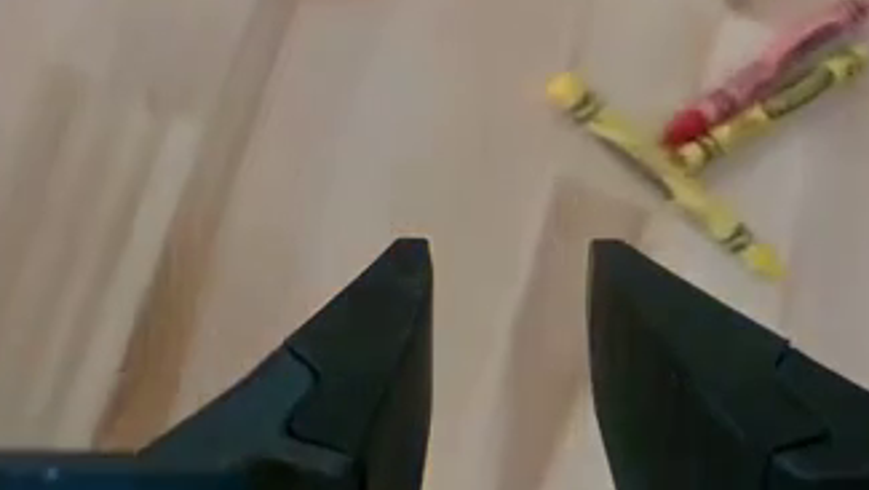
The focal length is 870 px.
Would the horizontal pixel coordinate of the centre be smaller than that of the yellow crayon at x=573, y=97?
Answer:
yes
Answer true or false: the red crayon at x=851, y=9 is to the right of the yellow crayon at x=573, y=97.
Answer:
true
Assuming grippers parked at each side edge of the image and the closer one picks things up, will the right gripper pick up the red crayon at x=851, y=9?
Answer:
yes
